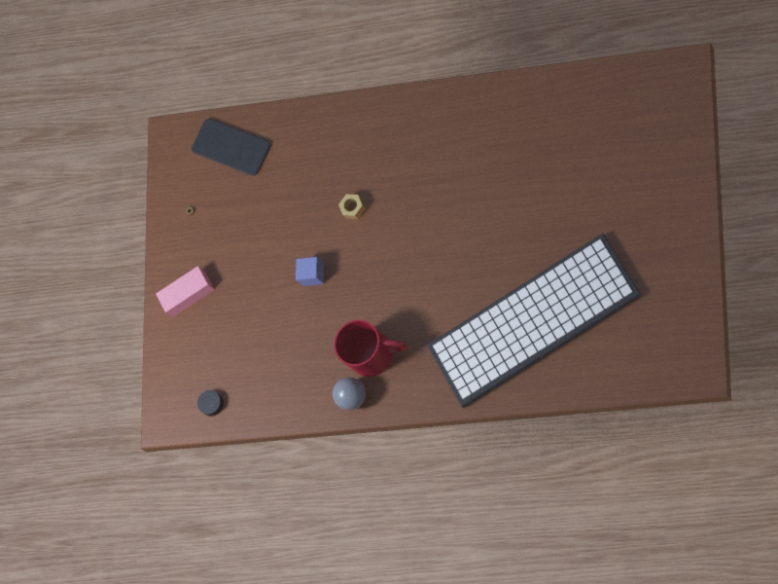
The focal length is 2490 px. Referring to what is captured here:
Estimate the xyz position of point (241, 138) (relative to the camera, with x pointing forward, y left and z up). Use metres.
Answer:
(4.505, 0.267, 0.278)

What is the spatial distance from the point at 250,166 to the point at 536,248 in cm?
56.7

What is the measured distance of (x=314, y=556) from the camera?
5246mm

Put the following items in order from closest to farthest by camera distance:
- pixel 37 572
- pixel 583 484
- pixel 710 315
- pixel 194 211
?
pixel 710 315 → pixel 194 211 → pixel 583 484 → pixel 37 572

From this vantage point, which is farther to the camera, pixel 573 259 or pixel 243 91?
pixel 243 91

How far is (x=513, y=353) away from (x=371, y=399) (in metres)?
0.265

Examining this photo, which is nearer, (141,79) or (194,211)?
(194,211)

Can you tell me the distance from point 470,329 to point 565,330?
0.168 m

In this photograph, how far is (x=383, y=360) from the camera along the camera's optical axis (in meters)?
4.268

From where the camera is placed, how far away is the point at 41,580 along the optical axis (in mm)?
5433

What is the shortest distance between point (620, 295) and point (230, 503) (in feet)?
4.735

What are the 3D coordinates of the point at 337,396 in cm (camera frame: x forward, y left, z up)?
(425.4, 8.7, -17.9)

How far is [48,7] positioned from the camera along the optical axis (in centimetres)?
584.6

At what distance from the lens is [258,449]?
5356mm

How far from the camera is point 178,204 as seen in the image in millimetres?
4517

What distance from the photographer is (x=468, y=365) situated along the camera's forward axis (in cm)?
423.5

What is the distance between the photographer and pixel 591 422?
5133 mm
